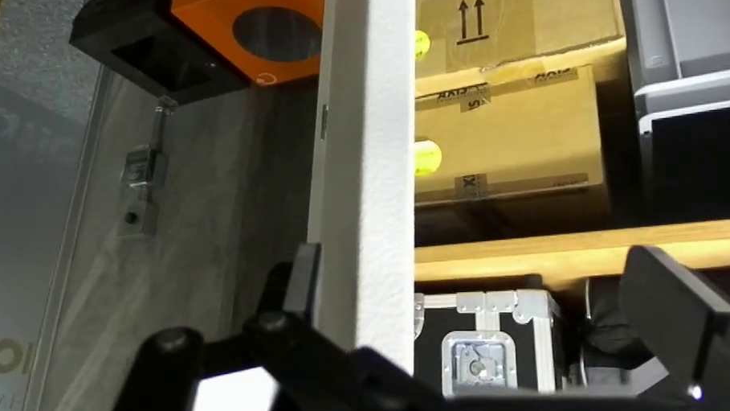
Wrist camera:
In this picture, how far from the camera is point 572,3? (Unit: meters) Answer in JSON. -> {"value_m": 0.82}
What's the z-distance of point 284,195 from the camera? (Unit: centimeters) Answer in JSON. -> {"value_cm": 127}
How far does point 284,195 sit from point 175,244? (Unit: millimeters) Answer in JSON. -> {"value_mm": 319}
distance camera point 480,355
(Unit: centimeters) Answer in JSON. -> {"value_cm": 78}
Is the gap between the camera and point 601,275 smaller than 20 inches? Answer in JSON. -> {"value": false}
